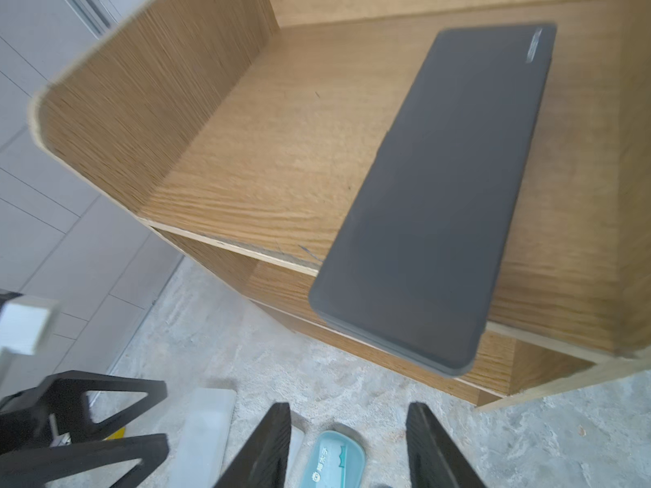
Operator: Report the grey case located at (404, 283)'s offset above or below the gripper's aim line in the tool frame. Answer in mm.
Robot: 27 millimetres up
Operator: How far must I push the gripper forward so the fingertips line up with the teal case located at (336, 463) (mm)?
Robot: about 157 millimetres
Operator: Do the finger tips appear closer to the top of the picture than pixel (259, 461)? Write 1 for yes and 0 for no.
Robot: 1
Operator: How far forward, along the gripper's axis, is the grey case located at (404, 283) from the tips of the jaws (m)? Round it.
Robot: about 0.03 metres
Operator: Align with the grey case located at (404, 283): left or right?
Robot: right
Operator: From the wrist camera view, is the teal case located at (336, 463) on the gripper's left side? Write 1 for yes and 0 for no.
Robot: 1
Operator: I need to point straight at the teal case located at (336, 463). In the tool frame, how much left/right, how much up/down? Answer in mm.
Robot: 19 millimetres left; 323 millimetres down
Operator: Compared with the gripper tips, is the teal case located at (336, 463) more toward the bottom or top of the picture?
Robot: bottom
